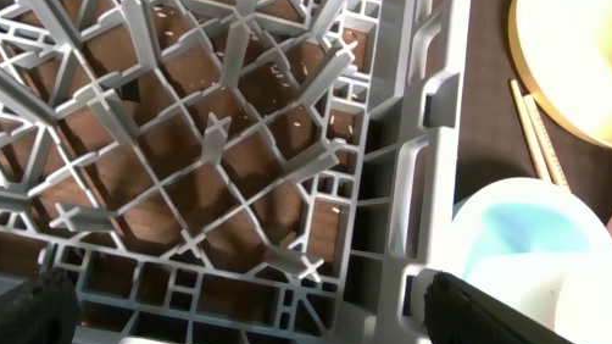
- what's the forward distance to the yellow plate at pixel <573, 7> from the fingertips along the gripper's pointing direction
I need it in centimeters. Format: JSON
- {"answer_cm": 26.5}
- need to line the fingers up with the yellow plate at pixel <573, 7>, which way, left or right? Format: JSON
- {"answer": "right"}
